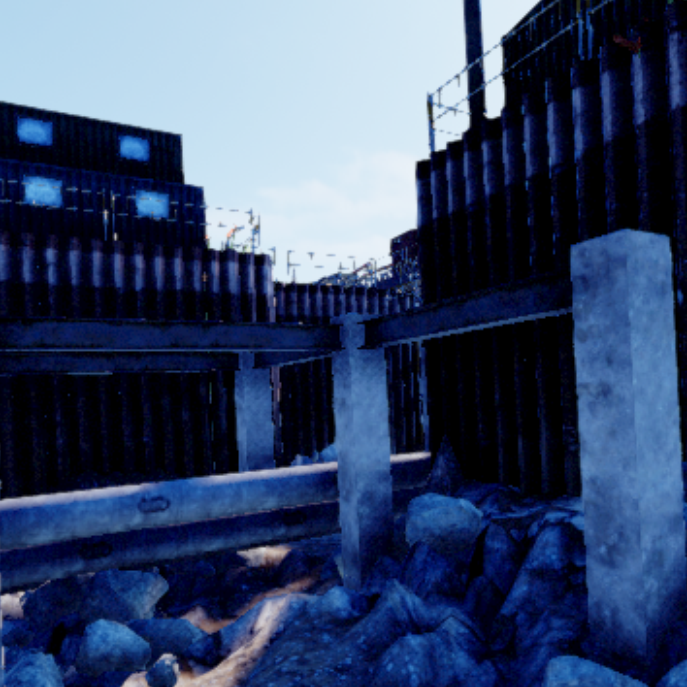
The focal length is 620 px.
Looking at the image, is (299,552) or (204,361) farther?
(204,361)

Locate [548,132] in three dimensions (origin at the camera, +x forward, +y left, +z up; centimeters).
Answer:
(912, -307, 308)

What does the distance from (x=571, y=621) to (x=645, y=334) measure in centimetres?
283

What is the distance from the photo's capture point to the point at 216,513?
1029cm

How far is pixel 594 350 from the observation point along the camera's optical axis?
17.0ft

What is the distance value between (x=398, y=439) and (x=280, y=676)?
19.4 m

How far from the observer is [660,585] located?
15.6ft

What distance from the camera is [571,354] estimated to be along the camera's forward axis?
8.57 m

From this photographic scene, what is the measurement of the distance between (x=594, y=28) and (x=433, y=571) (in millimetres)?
8921

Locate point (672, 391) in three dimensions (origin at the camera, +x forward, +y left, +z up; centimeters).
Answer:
(503, -287, -41)

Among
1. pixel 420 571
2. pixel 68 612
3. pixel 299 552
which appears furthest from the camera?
pixel 299 552

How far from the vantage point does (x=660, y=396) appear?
4.96 meters

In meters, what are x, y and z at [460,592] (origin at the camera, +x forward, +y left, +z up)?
(7.49, -1.51, -3.17)

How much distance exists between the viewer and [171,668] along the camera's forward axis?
7.67 m

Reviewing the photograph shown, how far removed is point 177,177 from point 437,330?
713 inches

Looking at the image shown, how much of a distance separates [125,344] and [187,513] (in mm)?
3209

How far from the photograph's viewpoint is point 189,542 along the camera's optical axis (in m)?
10.5

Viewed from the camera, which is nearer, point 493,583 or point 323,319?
point 493,583

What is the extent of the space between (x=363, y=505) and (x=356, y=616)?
5.88 feet

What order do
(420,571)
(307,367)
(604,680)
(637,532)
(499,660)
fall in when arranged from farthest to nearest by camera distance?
(307,367) → (420,571) → (499,660) → (637,532) → (604,680)

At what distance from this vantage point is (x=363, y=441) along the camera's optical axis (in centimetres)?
928

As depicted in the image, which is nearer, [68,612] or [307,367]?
[68,612]

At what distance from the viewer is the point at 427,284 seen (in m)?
11.8
